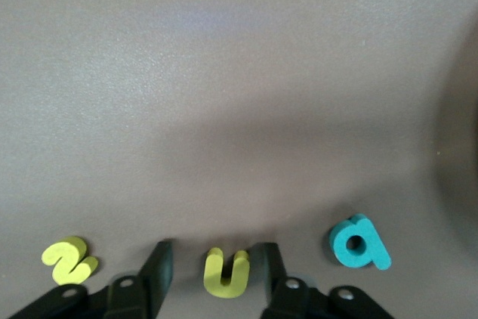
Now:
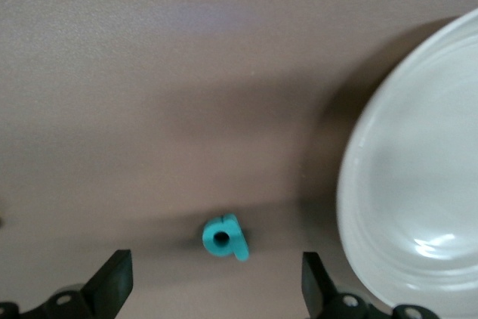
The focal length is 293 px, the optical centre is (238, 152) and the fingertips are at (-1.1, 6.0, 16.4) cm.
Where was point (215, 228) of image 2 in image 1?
[347, 232]
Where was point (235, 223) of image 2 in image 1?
[367, 222]
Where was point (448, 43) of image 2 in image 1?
out of view
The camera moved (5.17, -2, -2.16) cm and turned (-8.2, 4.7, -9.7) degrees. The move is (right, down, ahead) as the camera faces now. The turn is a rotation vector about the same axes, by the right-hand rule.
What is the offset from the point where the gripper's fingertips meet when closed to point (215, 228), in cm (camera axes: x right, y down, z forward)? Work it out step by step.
In image 1: (347, 232)
Lens distortion: small
With the camera's turn undone = (347, 232) rotated by (8.2, -4.7, 9.7) degrees = (307, 201)
Parallax in x = 307 - 215 = 92 px
Pixels from centre = 307 - 238 = 69 px
Depth = (focal length · move right - pixels from centre · move ahead) / parallax = (293 · 5.17 - 69 · (-2.16)) / 92 = (1514.81 - (-149.04)) / 92 = 1663.85 / 92 = 18.1 cm
Right of the camera = (x - centre x) · depth / focal length = (215 - 238) · 18.1 / 293 = -1.4 cm
Down from the camera = (y - centre y) · depth / focal length = (228 - 152) · 18.1 / 293 = 4.7 cm
From the fingertips = (right, down, depth) - fingertips = (-1.4, 4.7, 18.1) - (-1.1, 6.0, 16.4) = (-0.3, -1.3, 1.7) cm
If I closed now, would that point be between the fingertips? no
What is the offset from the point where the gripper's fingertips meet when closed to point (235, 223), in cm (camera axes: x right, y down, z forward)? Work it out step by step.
In image 1: (367, 222)
Lens distortion: small
With the camera's turn undone = (367, 222) rotated by (8.2, -4.7, 9.7) degrees = (327, 195)
Parallax in x = 327 - 235 = 92 px
Pixels from centre = 327 - 238 = 89 px
Depth = (focal length · move right - pixels from centre · move ahead) / parallax = (293 · 5.17 - 89 · (-2.16)) / 92 = (1514.81 - (-192.24)) / 92 = 1707.05 / 92 = 18.6 cm
Right of the camera = (x - centre x) · depth / focal length = (235 - 238) · 18.6 / 293 = -0.2 cm
Down from the camera = (y - centre y) · depth / focal length = (223 - 152) · 18.6 / 293 = 4.5 cm
From the fingertips = (right, down, depth) - fingertips = (-0.2, 4.5, 18.6) - (-1.1, 6.0, 16.4) = (0.9, -1.5, 2.2) cm
If I closed now, would that point be between the fingertips? no
